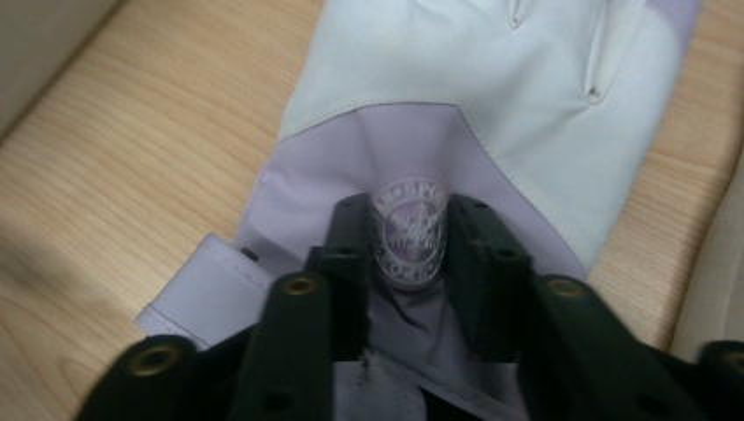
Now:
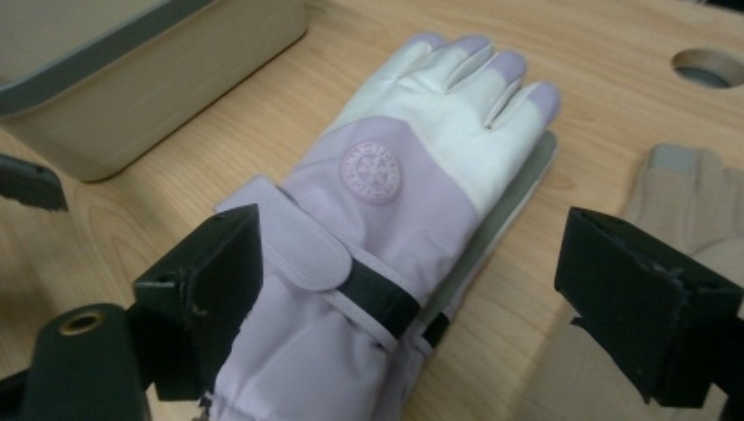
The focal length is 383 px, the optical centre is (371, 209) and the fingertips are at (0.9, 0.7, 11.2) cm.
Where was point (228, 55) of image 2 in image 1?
out of view
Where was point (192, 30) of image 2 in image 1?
out of view
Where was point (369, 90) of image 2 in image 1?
[353, 29]
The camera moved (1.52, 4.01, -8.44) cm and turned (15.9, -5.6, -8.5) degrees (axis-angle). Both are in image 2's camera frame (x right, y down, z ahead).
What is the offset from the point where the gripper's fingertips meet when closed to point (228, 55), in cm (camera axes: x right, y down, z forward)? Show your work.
Same point in image 1: out of view, so can't triangulate
Depth ≈ 30.8 cm
Right of the camera ≈ -11.5 cm
Down from the camera ≈ -12.6 cm
Offset = (right, down, depth) − fingertips = (-11.5, -12.6, 30.8) − (0.9, 0.7, 11.2) = (-12.4, -13.3, 19.6) cm
Between the fingers? no
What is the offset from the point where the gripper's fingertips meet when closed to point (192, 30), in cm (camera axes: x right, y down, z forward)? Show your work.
Same point in image 1: out of view, so can't triangulate
Depth ≈ 27.2 cm
Right of the camera ≈ -12.9 cm
Down from the camera ≈ -12.9 cm
Offset = (right, down, depth) − fingertips = (-12.9, -12.9, 27.2) − (0.9, 0.7, 11.2) = (-13.8, -13.6, 16.0) cm
Between the fingers? no
